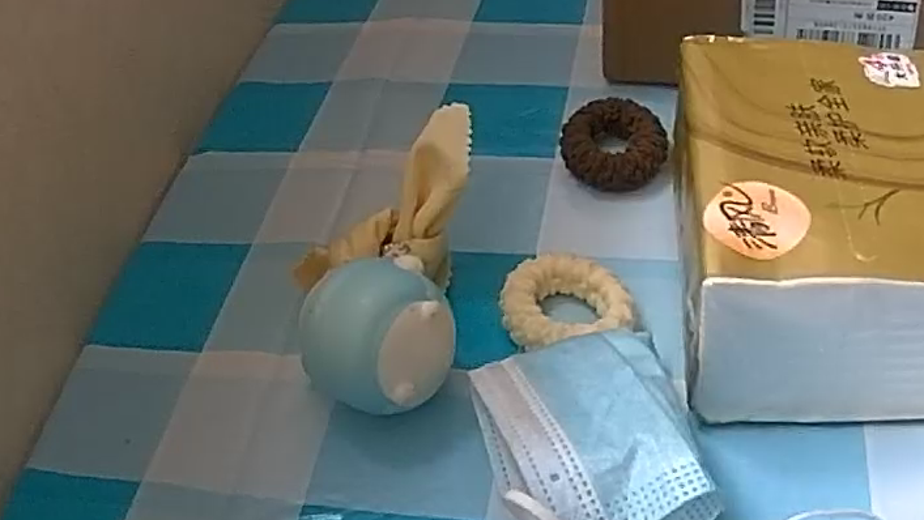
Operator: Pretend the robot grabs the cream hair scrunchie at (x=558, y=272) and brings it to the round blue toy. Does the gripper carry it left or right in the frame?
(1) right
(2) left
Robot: (2) left
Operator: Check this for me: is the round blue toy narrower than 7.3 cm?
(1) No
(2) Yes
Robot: (2) Yes
